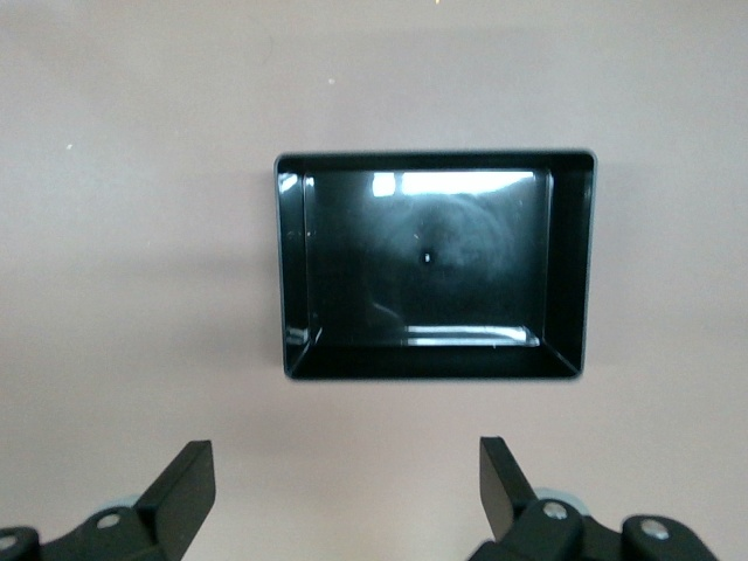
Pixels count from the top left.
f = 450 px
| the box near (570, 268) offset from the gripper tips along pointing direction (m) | 0.342 |
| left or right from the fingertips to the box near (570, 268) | right |
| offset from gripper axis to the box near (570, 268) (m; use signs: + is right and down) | [0.230, -0.036] |
